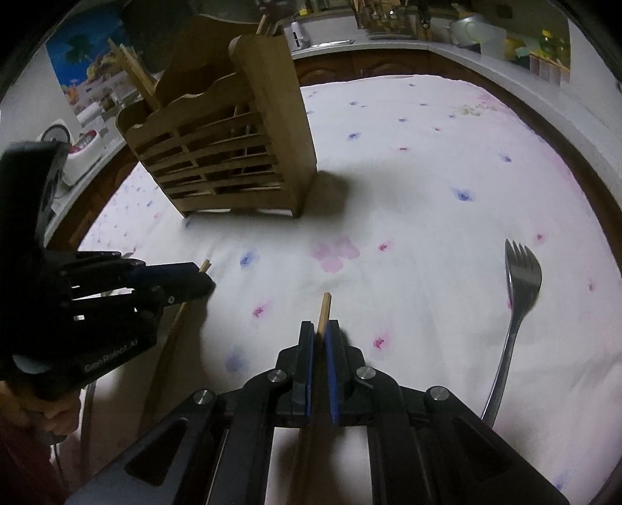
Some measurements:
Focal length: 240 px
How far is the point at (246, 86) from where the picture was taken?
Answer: 9.9 centimeters or so.
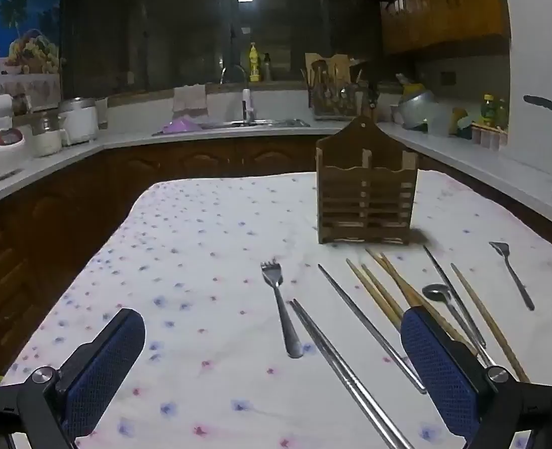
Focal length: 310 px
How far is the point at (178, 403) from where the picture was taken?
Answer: 20.8 centimeters or so.
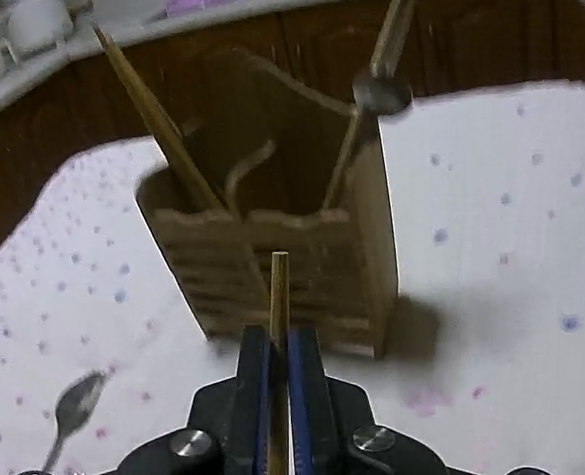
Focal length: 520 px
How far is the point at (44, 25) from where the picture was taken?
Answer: 161.2 centimeters or so.
